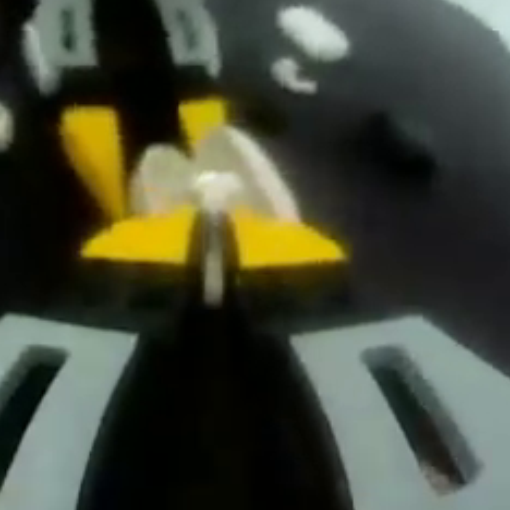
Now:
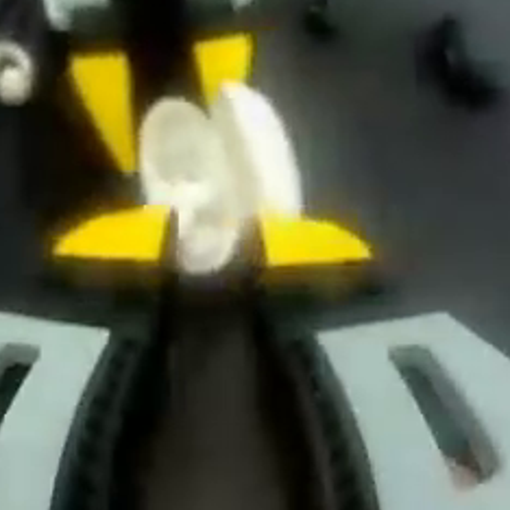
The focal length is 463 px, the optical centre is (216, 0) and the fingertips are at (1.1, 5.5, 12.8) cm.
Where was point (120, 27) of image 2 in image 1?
[107, 89]
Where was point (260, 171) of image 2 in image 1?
[264, 191]
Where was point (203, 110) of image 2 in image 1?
[191, 158]
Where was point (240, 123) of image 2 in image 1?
[243, 154]
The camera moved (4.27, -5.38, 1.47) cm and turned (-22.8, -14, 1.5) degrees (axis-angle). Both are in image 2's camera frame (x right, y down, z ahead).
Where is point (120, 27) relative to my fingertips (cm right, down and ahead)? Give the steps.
In image 1: (107, 89)
Lens distortion: small
With the camera's turn undone = (107, 89) rotated by (22.8, 14, -1.5) degrees = (223, -97)
Parallax in y = -97 - 27 = -124 px
Pixels from centre = -97 - 0 = -97 px
Depth = (focal length · move down - pixels from centre · move ahead) / parallax = (463 · (-5.38) - (-97) · 1.47) / (-124) = (-2490.94 - (-142.59)) / (-124) = -2348.35 / (-124) = 18.9 cm
Right of the camera = (x - centre x) · depth / focal length = (120 - 216) · 18.9 / 463 = -3.9 cm
Down from the camera = (y - centre y) · depth / focal length = (27 - 0) · 18.9 / 463 = 1.1 cm
Offset = (right, down, depth) - fingertips = (-3.9, 1.1, 18.9) - (1.1, 5.5, 12.8) = (-5.0, -4.4, 6.1) cm
Between the fingers? no
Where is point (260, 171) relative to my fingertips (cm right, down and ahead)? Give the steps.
In image 1: (264, 191)
Lens distortion: significant, but it mostly cancels in the depth
With the camera's turn undone = (264, 191) rotated by (22.8, 14, -1.5) degrees = (379, -2)
Parallax in y = -2 - 171 = -173 px
Pixels from centre = -2 - 0 = -2 px
Depth = (focal length · move down - pixels from centre · move ahead) / parallax = (463 · (-5.38) - (-2) · 1.47) / (-173) = (-2490.94 - (-2.94)) / (-173) = -2488 / (-173) = 14.4 cm
Right of the camera ≈ 1.4 cm
Down from the camera ≈ 5.6 cm
Offset = (right, down, depth) - fingertips = (1.4, 5.6, 14.4) - (1.1, 5.5, 12.8) = (0.3, 0.1, 1.6) cm
Between the fingers? no
